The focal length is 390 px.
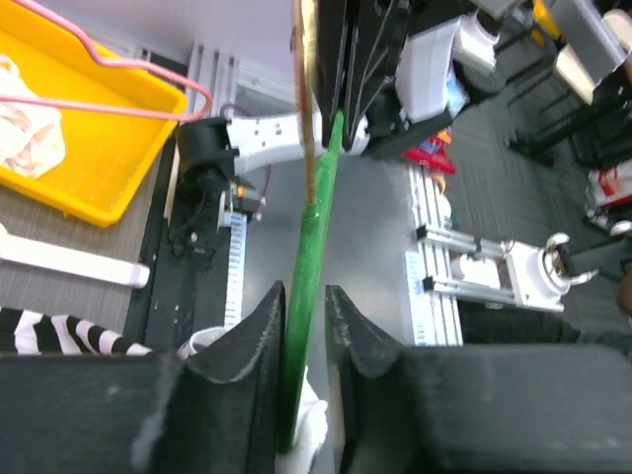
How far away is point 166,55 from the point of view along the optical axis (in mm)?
720

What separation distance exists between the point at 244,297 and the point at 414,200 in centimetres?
46.1

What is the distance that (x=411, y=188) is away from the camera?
2.871 feet

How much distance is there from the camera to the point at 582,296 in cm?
262.6

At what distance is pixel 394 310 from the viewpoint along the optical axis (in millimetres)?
723

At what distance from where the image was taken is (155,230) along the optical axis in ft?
1.85

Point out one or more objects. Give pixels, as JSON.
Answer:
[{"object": "green bar", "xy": [316, 197]}]

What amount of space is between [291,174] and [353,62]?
51.0 centimetres

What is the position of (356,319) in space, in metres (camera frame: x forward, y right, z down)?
(0.103, 0.011, 0.021)

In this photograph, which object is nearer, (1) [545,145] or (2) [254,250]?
(2) [254,250]

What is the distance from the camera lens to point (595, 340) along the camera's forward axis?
3.289 feet

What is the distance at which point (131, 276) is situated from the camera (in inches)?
19.77

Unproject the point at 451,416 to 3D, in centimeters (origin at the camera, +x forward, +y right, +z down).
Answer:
(3.1, 1.1, 1.4)

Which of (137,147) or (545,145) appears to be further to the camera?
(545,145)

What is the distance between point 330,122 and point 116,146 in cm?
47.6

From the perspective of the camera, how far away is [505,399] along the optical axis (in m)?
0.03

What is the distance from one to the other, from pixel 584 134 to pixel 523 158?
1.04 meters
